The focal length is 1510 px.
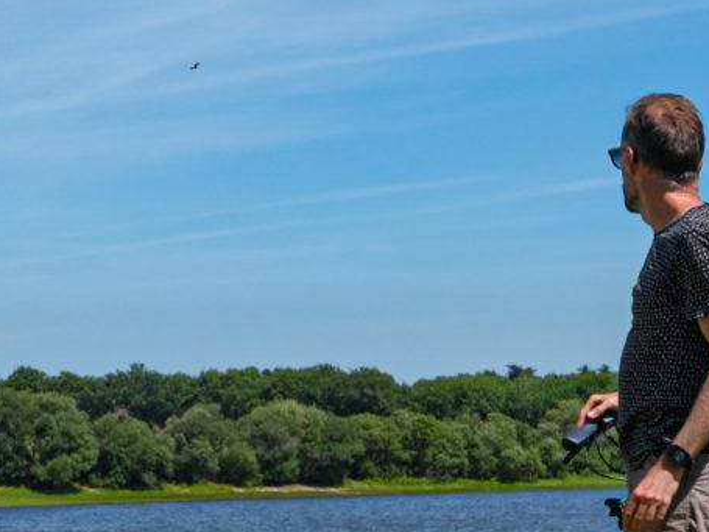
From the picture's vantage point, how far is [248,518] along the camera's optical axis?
70186 millimetres

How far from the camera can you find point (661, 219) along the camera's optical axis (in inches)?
186

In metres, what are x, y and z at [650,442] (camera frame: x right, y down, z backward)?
(0.91, 0.54, -4.63)

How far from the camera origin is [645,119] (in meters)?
4.69

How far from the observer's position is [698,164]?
4710 millimetres

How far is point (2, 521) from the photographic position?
7582cm

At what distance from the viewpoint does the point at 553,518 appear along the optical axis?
191 feet

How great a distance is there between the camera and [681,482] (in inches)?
177

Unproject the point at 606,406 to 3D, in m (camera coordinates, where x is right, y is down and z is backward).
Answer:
(0.85, 0.47, -5.02)

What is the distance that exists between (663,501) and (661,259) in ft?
2.42

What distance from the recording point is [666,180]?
4705mm

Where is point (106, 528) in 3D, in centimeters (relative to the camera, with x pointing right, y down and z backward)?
(-1094, 1156, -6646)

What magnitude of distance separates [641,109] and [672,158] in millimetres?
183

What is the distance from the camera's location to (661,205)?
470cm

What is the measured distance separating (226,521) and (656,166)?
214 ft
